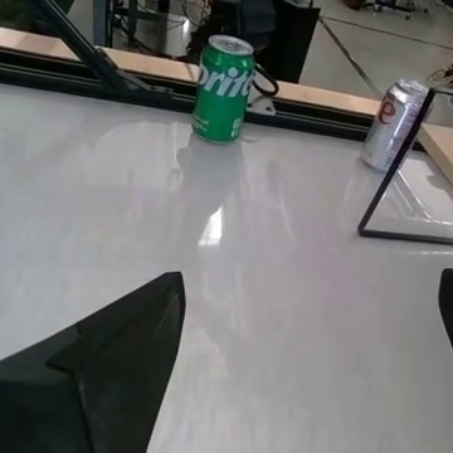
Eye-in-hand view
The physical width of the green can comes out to 0.060 m.
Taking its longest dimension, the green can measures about 0.132 m.
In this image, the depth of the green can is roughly 0.472 m.
